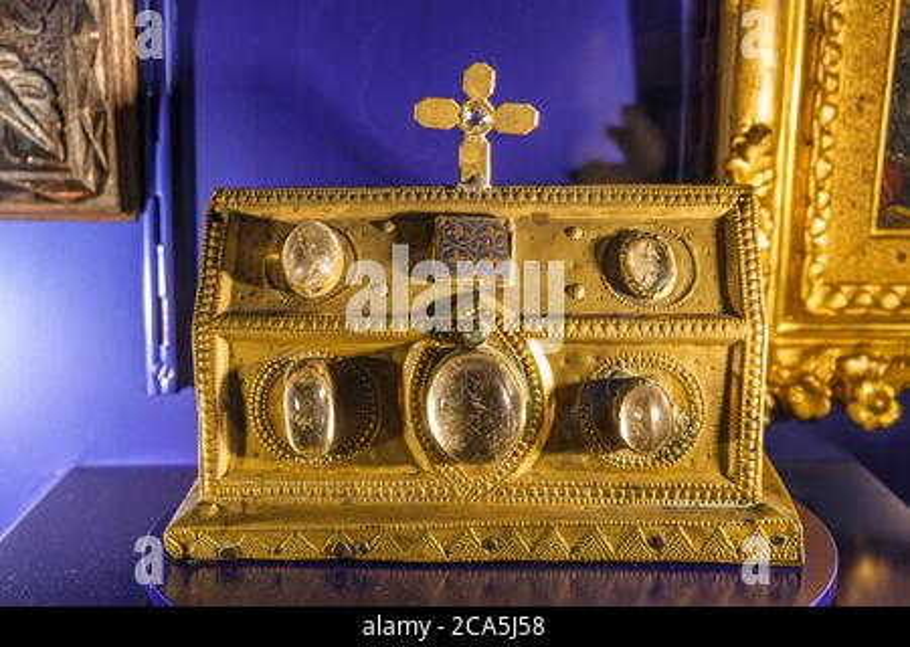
The golden metal box @ (488,387) measures 186 mm across.
The real-world width of the clear crystal gem @ (476,407) is close to 31 mm.
A grasp on the gold cross on top @ (478,122) requires a jaw opening of about 42 mm.
